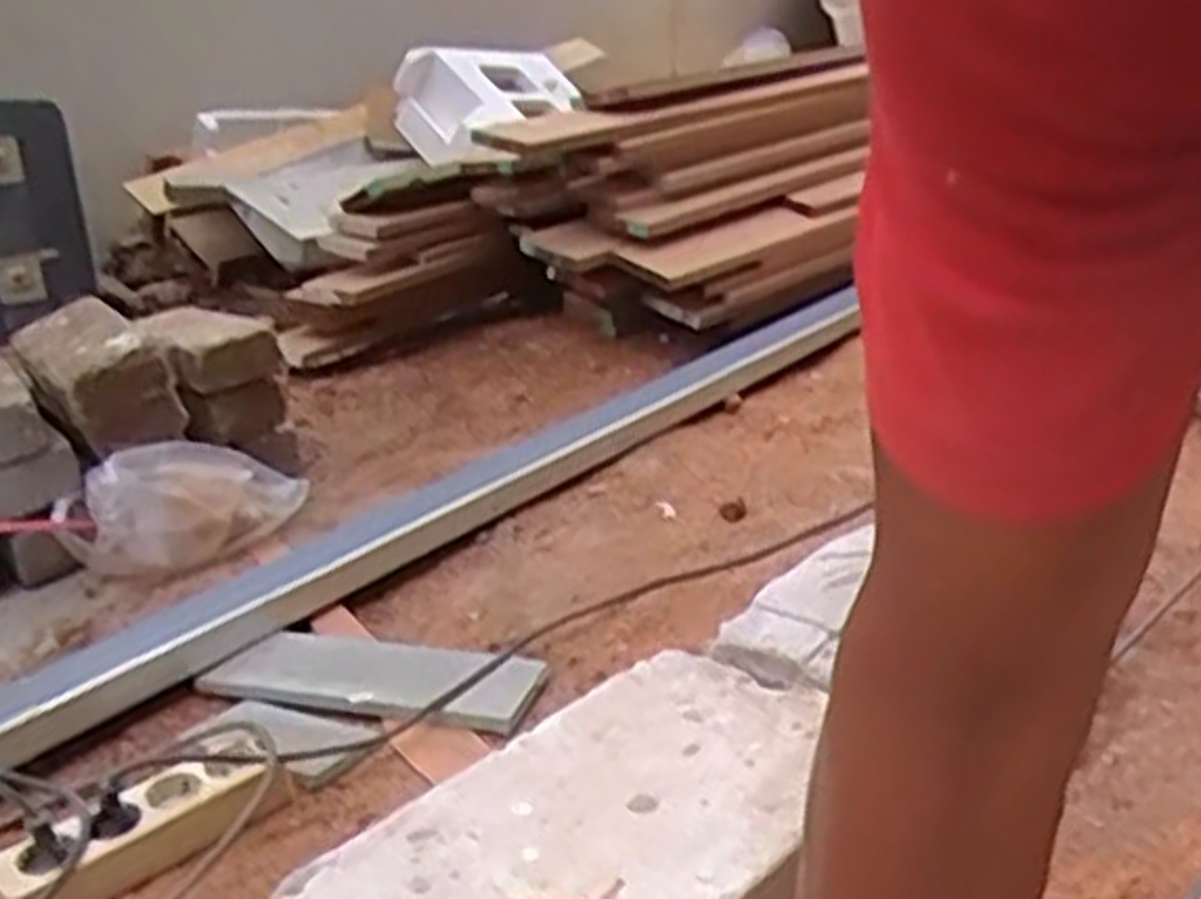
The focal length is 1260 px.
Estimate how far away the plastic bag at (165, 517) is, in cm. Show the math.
Endpoints: (58, 538), (307, 480)
Real size ≈ 26.2 cm
Size in pixels = √((307 − 58)² + (538 − 480)²) = 256 px
Depth = focal length × real size / size in pixels = 1260 × 26.2 / 256 = 129.0 cm
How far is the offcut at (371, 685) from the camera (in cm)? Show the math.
Endpoints: (232, 656), (535, 700)
Real size ≈ 26.1 cm
Size in pixels = √((535 − 232)² + (700 − 656)²) = 306 px
Depth = focal length × real size / size in pixels = 1260 × 26.1 / 306 = 107.5 cm
